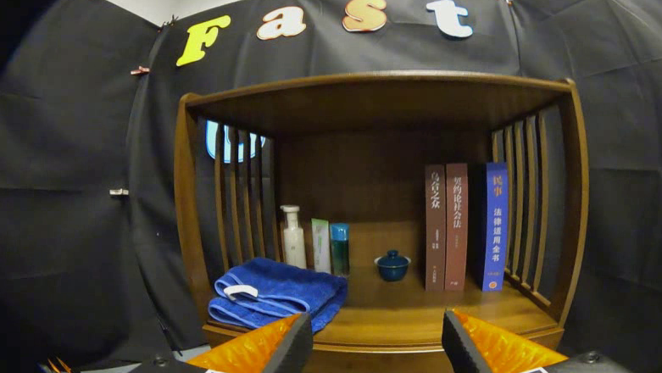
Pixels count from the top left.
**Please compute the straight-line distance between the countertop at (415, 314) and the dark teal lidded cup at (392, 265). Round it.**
0.14 m.

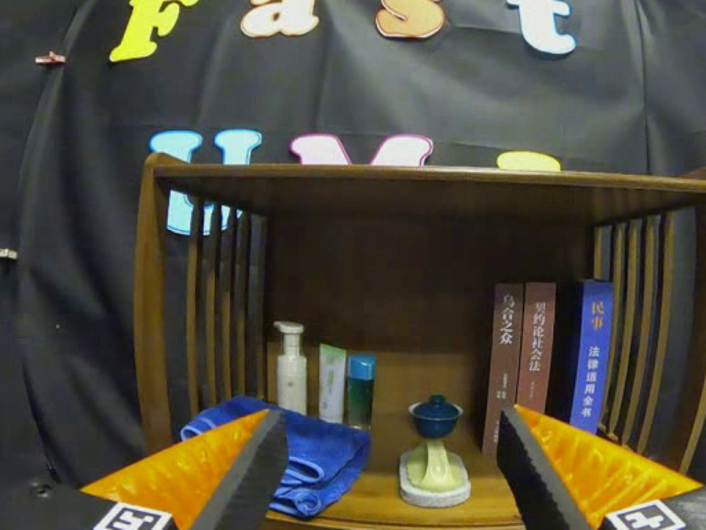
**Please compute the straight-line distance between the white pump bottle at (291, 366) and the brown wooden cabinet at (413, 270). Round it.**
0.26 m.

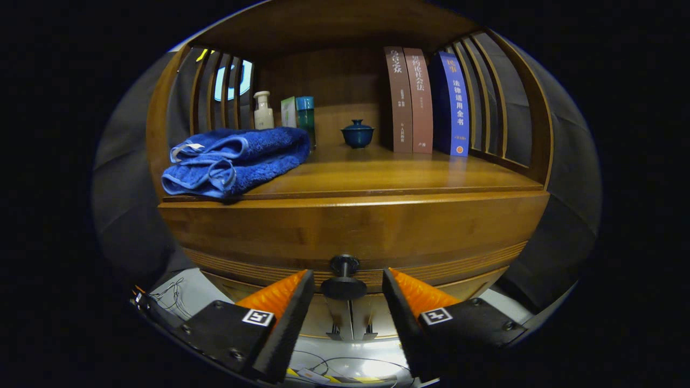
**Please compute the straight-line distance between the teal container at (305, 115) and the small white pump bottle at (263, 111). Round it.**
0.10 m.

